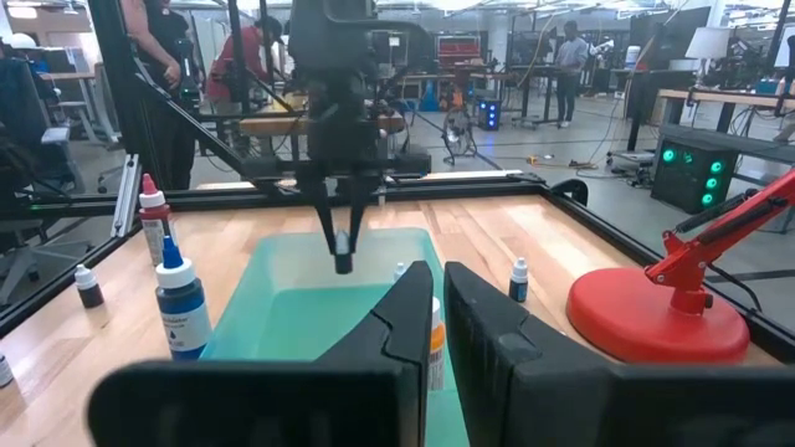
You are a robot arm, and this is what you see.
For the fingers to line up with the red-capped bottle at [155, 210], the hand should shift 238 millimeters left.
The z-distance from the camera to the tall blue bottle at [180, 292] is 280 millimeters.
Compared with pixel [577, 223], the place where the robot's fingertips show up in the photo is lower.
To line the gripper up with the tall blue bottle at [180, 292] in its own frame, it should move 163 millimeters left and 87 millimeters down.
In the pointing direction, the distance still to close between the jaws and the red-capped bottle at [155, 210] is 259 millimeters.
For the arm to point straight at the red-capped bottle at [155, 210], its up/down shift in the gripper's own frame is 63 millimeters down.
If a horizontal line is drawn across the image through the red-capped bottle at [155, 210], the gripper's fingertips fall below it.
